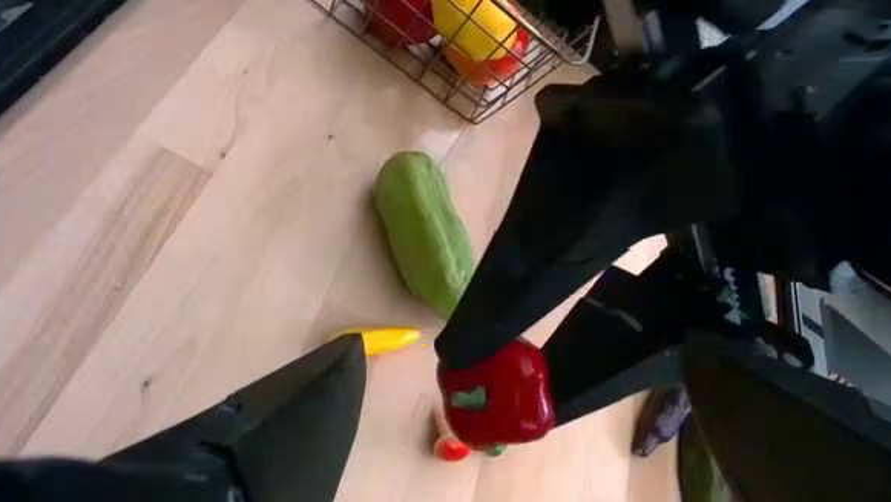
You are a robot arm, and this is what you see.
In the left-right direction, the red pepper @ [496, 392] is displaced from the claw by 4 mm to the left.
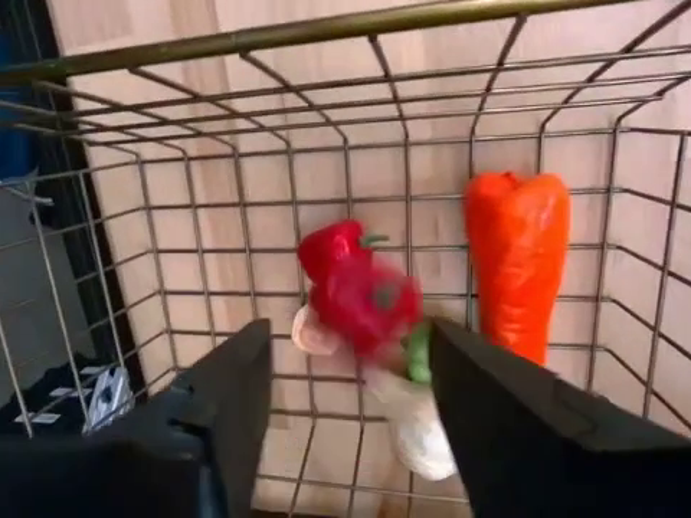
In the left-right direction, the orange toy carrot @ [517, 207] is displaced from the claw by 73 mm to the right.
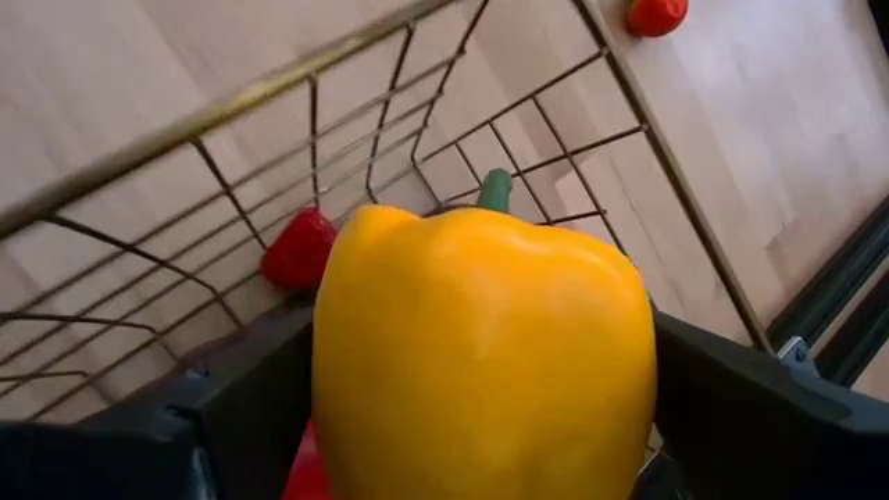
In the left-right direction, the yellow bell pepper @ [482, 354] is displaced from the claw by 4 mm to the left.
